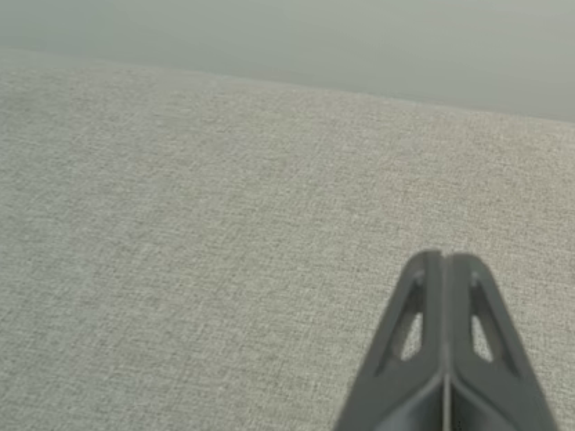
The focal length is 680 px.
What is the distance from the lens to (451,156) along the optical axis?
0.383 metres

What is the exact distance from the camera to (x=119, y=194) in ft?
1.187

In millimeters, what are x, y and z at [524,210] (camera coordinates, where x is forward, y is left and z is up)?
(335, -122, 2)

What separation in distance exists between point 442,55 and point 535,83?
0.309 feet

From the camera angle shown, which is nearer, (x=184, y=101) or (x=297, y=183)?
(x=297, y=183)

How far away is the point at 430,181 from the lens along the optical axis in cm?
35.9

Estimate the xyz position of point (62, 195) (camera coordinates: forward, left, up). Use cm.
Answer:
(36.2, 10.9, 1.0)

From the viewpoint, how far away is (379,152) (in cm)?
38.7

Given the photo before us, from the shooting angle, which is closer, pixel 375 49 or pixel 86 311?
pixel 86 311

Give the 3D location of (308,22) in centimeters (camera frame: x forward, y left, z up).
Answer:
(67.8, -2.2, 19.1)

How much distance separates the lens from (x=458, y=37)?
24.62 inches

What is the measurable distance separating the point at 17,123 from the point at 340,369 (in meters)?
0.264

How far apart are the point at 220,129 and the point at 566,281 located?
0.721 ft

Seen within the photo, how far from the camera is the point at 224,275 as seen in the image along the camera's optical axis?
308mm

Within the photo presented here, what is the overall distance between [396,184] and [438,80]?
0.338 metres

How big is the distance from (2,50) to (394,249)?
37.8 centimetres

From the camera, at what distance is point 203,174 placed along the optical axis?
1.224 ft

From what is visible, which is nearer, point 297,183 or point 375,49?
point 297,183

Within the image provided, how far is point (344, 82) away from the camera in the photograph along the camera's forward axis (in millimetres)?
701

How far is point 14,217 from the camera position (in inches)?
13.84

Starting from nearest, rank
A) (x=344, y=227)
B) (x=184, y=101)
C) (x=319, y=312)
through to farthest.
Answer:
1. (x=319, y=312)
2. (x=344, y=227)
3. (x=184, y=101)

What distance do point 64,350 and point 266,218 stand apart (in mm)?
106

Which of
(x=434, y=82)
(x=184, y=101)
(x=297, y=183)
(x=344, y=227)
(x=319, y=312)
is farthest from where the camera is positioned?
(x=434, y=82)
